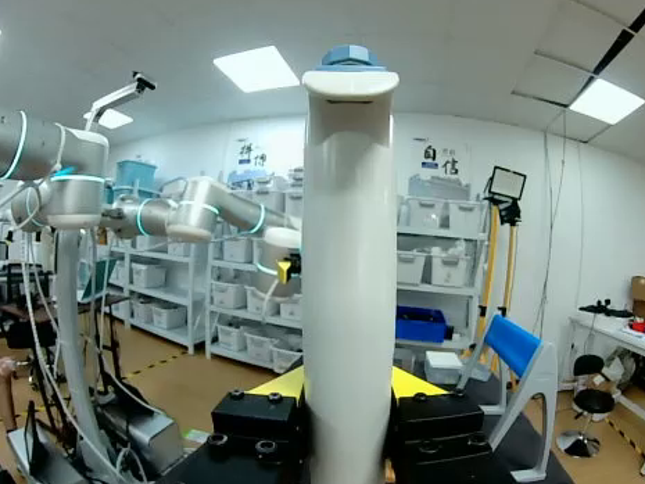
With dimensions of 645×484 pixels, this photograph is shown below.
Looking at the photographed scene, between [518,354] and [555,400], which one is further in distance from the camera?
[518,354]

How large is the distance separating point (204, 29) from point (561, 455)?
3834mm

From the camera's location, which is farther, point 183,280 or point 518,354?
point 183,280

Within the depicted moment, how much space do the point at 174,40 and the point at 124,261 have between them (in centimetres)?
261.4

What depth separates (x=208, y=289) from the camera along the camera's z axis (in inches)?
102.03

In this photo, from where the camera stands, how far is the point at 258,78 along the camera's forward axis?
7.588 ft

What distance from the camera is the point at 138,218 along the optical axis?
811 millimetres

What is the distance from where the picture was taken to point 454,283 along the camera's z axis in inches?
77.16

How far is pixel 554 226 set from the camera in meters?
2.225

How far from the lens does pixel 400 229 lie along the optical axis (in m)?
2.132

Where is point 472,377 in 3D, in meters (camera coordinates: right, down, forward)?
(0.484, 0.442, 0.790)

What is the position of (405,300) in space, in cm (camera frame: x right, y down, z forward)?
(77.1, 53.9, 261.1)

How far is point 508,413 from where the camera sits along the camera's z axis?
0.314m

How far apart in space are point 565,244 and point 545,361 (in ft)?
9.188

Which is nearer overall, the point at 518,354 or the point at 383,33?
the point at 518,354

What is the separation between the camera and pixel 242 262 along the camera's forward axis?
8.402 feet

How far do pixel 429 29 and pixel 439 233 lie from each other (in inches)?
58.33

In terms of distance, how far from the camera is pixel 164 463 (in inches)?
33.49

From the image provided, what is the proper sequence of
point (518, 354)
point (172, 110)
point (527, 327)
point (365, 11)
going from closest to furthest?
point (518, 354)
point (365, 11)
point (527, 327)
point (172, 110)

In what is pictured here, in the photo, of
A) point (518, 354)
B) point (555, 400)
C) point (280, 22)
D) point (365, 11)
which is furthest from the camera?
point (280, 22)

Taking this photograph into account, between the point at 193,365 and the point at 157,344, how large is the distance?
0.684 m

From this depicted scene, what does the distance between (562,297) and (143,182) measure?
197.77 inches

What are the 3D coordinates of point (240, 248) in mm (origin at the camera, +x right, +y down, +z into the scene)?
(-739, 55, 2574)
